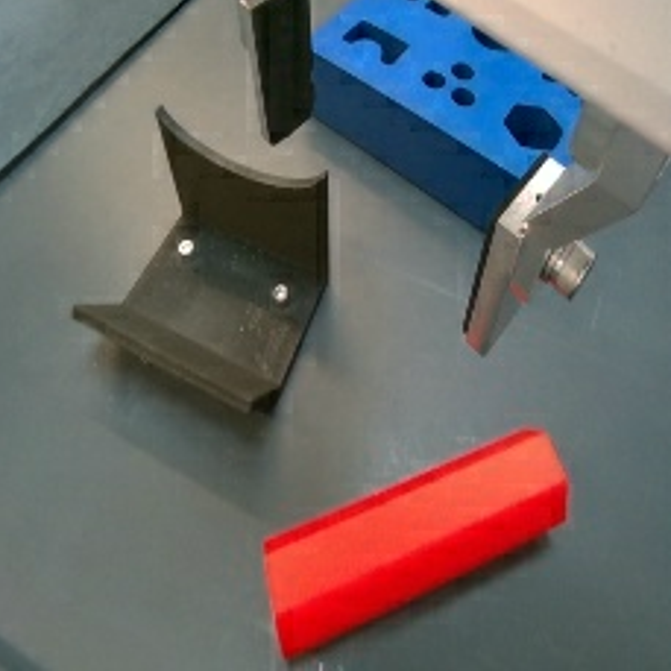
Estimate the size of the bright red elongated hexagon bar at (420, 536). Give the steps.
Actual size ≈ 14.7 cm
Opposite edges: (273, 600), (564, 475)
Apparent size = √((564 − 273)² + (600 − 475)²) = 317 px
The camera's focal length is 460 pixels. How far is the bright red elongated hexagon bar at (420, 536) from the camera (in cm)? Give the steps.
Depth = focal length × actual size ÷ apparent size = 460 × 14.7 ÷ 317 = 21.3 cm
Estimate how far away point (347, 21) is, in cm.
39.5
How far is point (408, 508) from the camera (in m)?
0.22
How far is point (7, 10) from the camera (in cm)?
37.9
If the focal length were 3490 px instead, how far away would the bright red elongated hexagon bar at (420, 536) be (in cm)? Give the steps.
Depth = focal length × actual size ÷ apparent size = 3490 × 14.7 ÷ 317 = 161.8 cm
